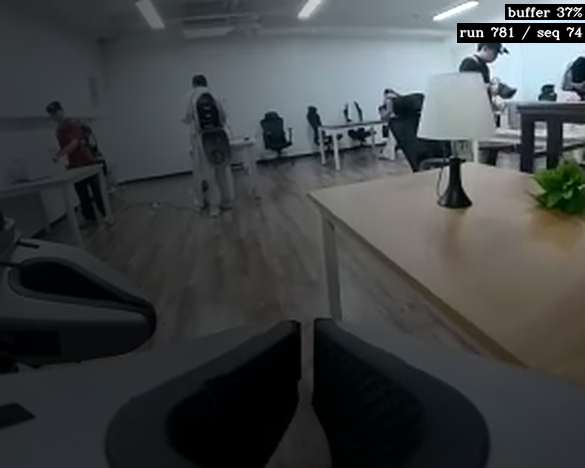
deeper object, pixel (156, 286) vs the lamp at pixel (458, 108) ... pixel (156, 286)
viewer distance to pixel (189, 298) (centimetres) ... 201
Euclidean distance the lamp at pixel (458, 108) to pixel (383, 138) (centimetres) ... 536
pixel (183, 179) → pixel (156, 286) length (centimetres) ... 403
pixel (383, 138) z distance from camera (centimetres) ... 561
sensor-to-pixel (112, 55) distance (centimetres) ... 497
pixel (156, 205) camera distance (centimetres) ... 419
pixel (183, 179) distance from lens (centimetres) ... 575
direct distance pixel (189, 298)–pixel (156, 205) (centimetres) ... 264
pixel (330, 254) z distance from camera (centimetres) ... 119
